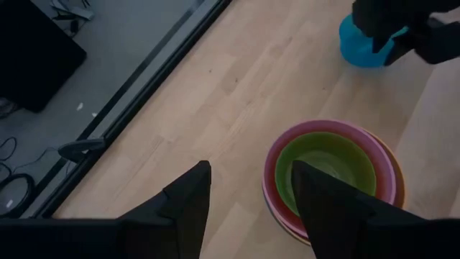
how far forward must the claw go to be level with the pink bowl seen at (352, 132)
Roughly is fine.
0.19 m

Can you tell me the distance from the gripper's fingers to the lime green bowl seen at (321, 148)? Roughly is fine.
0.25 m

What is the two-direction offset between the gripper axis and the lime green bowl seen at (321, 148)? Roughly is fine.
0.12 m to the right, 0.08 m down

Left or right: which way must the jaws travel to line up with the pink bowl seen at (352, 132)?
right

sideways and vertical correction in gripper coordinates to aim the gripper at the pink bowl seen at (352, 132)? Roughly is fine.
0.15 m to the right, 0.05 m down

